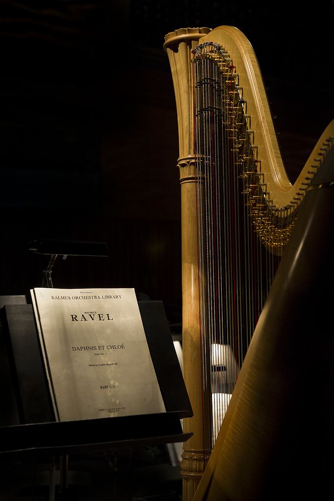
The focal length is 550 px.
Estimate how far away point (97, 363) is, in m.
1.188
